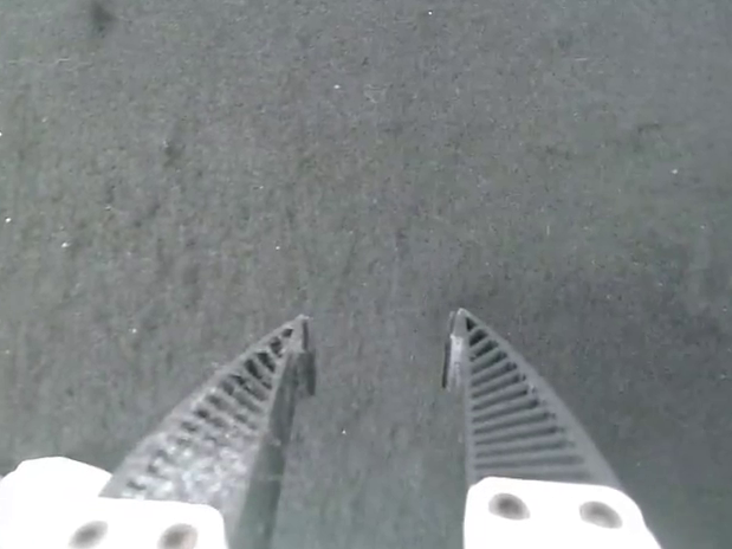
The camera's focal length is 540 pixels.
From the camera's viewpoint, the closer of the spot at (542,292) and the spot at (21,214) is the spot at (542,292).
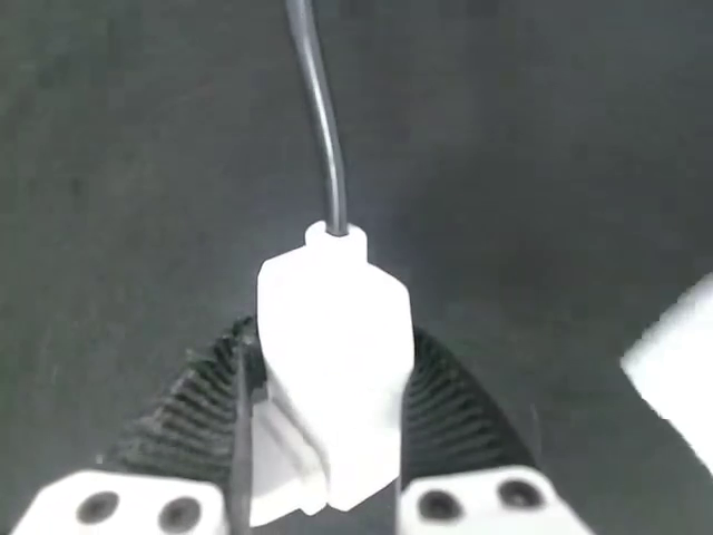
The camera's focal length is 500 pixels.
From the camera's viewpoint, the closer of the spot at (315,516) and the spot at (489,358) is the spot at (489,358).
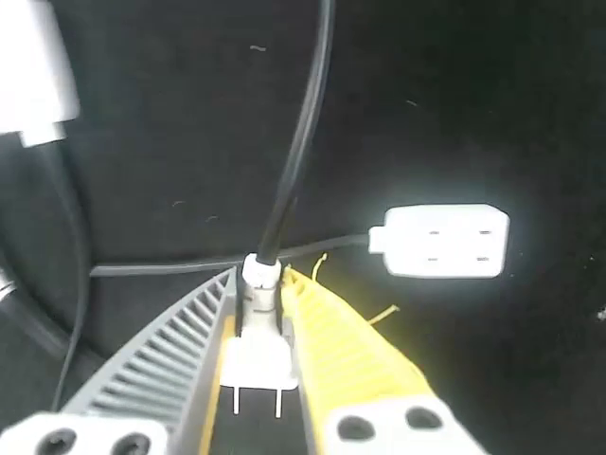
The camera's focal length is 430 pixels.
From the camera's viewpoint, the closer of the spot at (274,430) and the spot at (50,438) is the spot at (50,438).
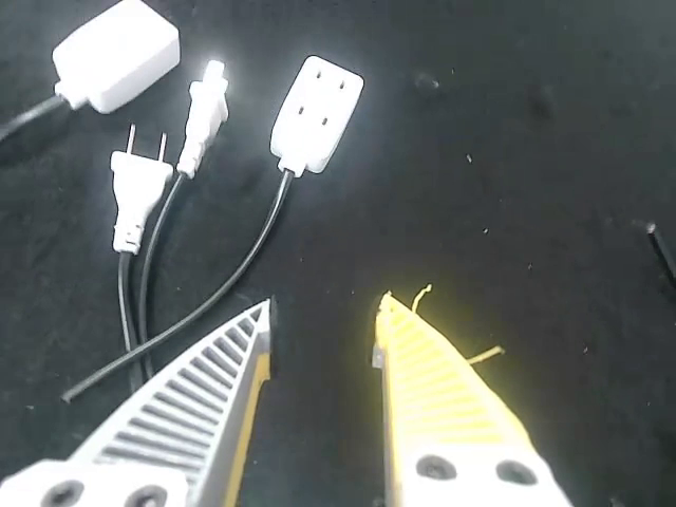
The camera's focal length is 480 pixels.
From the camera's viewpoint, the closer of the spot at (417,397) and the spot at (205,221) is the spot at (417,397).
